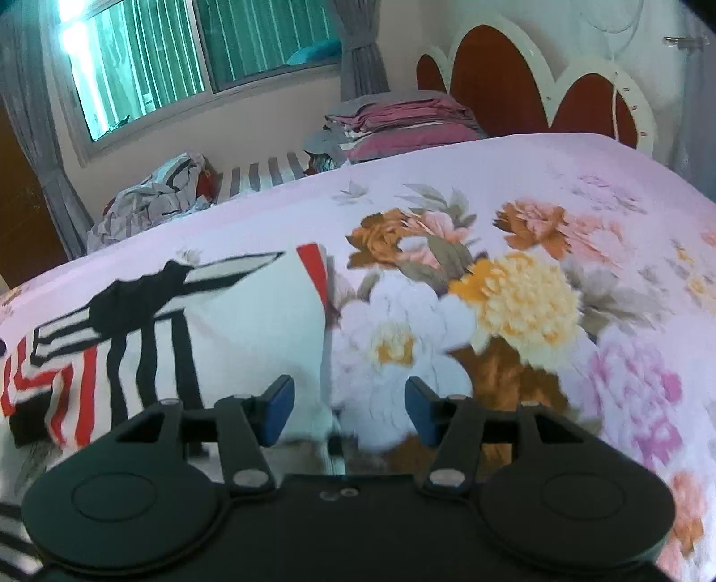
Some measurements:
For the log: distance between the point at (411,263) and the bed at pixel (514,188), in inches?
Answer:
Best guess: 7.8 in.
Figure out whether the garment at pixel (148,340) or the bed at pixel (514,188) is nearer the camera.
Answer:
That's the garment.
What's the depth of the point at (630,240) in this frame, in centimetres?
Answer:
25.6 cm, roughly.
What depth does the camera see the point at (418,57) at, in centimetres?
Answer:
141.5 cm from the camera.
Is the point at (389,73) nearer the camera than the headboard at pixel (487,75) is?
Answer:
No.
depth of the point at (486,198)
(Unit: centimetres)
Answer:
Roughly 36.2 cm from the viewpoint.
